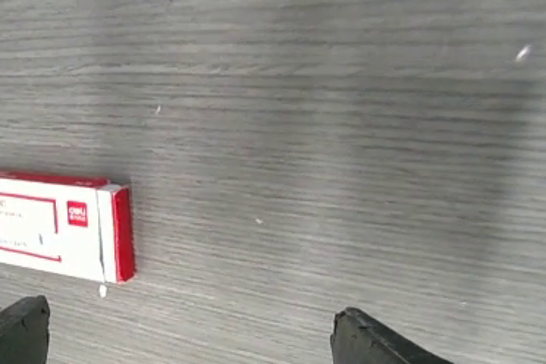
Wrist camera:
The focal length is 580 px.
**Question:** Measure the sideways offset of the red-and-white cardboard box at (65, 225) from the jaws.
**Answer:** The side-to-side move that centers the gripper on the red-and-white cardboard box at (65, 225) is 5.1 centimeters to the left.

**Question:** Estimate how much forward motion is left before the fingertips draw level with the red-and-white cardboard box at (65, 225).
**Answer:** Counting only the direction the gripper points, the red-and-white cardboard box at (65, 225) is ahead of the jaw tips by 7.1 centimeters.

